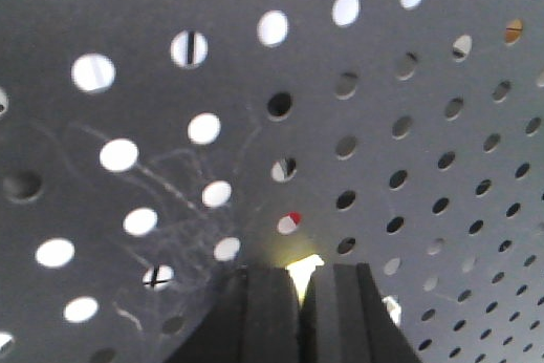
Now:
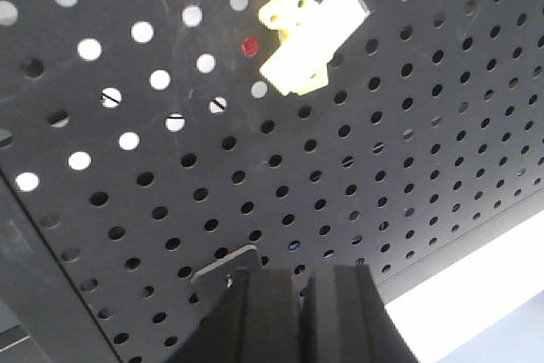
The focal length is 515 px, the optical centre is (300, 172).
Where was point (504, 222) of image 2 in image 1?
out of view
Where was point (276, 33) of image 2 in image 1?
hidden
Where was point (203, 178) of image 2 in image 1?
out of view
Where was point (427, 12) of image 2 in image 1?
[459, 259]
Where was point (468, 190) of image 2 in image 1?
out of view
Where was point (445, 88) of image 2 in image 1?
[471, 321]
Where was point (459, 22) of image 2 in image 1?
[494, 261]
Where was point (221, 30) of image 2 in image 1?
hidden
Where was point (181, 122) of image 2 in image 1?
out of view
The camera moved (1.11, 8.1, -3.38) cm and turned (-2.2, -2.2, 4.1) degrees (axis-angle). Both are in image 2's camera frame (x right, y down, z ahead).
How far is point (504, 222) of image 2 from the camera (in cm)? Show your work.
Match in image 1: out of view, so can't triangulate
Depth: about 31.1 cm
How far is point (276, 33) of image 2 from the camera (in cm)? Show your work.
Match in image 1: hidden, so can't triangulate
Depth: about 17.6 cm
